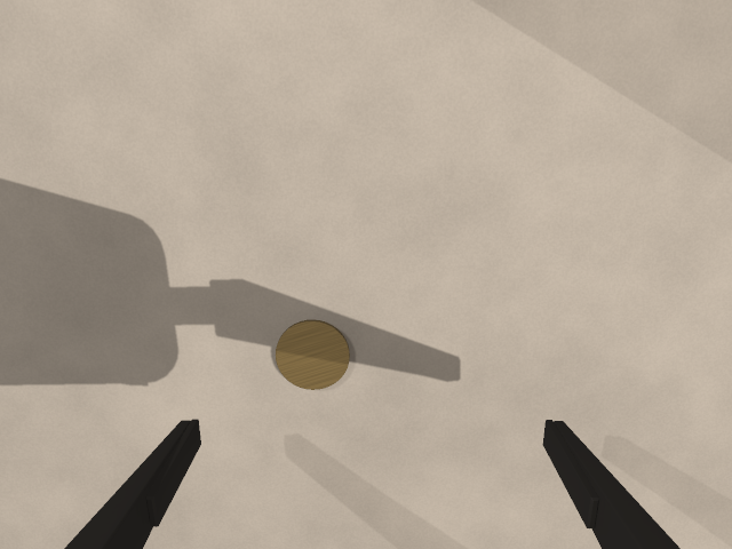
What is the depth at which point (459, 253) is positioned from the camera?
16.5 centimetres

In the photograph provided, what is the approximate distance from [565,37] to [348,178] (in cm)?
7.5

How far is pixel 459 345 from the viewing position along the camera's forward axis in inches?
6.83

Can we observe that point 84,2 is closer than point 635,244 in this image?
Yes

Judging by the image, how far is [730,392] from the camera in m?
0.179

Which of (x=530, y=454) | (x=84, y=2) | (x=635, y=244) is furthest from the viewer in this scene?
(x=530, y=454)

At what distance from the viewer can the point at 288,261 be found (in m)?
0.165

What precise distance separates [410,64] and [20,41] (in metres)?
0.113

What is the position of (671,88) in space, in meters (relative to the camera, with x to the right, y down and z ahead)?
(0.091, -0.055, 0.152)

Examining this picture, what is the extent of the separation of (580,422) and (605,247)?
0.208 ft

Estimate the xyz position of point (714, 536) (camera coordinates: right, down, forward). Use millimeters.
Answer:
(133, 100, 195)

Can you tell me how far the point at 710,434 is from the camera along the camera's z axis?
0.183 m

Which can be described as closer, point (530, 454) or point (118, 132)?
point (118, 132)

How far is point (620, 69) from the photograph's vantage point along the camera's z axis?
0.495 feet

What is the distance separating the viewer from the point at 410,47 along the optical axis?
0.149m

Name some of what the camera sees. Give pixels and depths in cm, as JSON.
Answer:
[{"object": "coin", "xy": [312, 355], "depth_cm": 17.2}]

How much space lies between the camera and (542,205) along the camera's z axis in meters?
0.161
